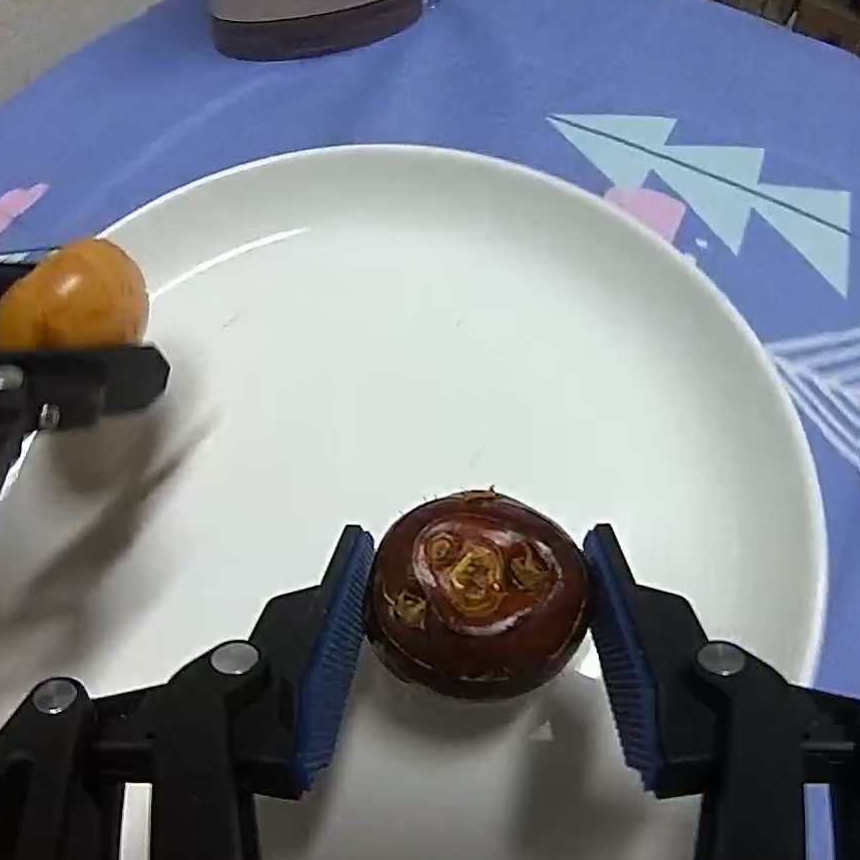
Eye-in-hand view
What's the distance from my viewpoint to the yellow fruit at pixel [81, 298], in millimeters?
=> 122 mm.
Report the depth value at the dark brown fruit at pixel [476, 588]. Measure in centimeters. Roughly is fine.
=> 10 cm.
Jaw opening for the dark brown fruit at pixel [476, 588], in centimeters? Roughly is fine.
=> 4 cm.
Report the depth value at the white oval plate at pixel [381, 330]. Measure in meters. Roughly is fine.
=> 0.20 m.
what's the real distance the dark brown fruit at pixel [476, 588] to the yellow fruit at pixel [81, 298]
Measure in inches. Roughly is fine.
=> 4 in.
